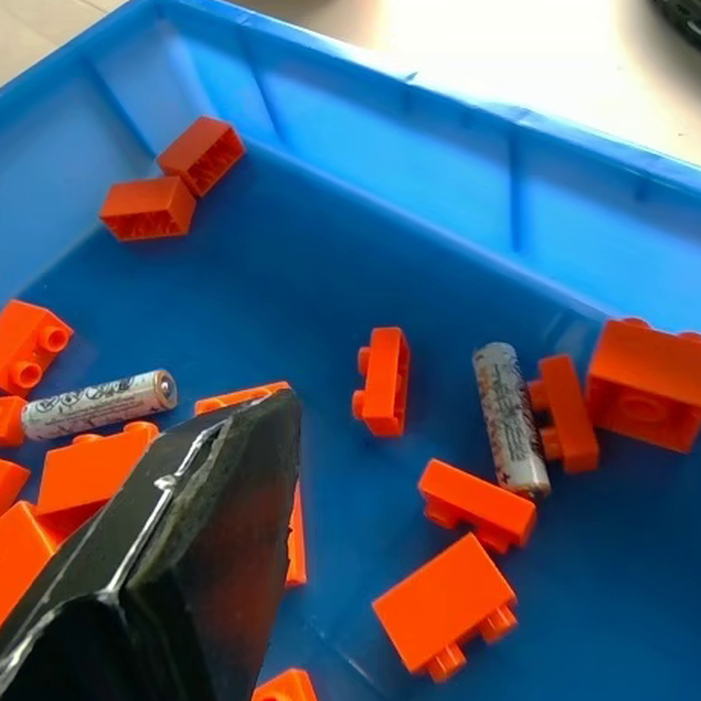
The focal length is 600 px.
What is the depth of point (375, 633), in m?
0.15
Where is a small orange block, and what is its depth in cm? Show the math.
Position in the image: (454, 598)
Edges: (396, 650), (500, 575)
Size in pixels = √((500 - 396)² + (650 - 575)²) = 128 px
Physical size ≈ 2.9 cm
Depth = focal length · physical size / size in pixels = 600 · 2.9 / 128 = 13.6 cm
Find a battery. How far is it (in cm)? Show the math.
Position in the image: (509, 418)
Edges: (490, 343), (526, 494)
Size in pixels = √((526 - 490)² + (494 - 343)²) = 155 px
Physical size ≈ 4.5 cm
Depth = focal length · physical size / size in pixels = 600 · 4.5 / 155 = 17.4 cm
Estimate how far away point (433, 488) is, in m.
0.16
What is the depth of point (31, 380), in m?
0.21
